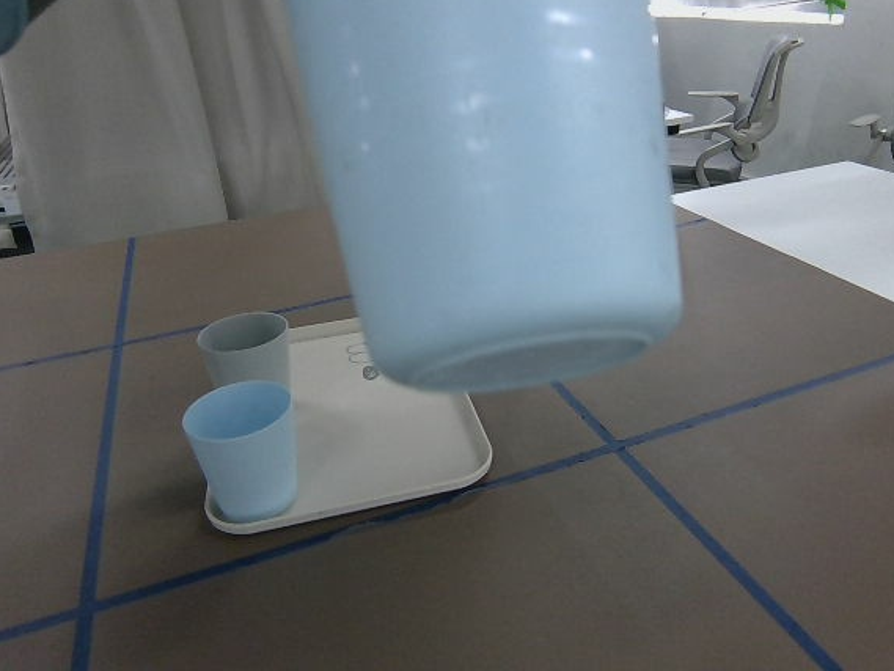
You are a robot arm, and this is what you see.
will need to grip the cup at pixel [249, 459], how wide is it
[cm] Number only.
6.7
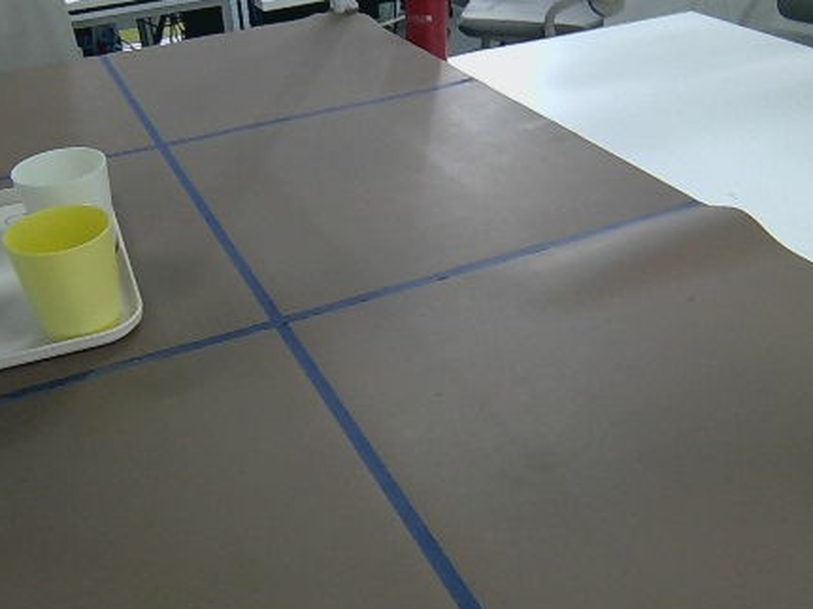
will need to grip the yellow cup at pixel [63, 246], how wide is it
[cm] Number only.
6.7
